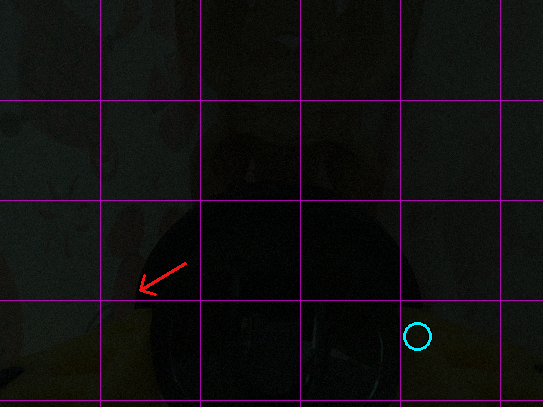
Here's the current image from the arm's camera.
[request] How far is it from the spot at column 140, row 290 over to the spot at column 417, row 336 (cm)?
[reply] 7.1 centimeters
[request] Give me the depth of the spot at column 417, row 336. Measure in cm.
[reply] 7.4 centimeters
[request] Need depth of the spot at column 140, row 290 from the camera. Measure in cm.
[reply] 9.1 centimeters
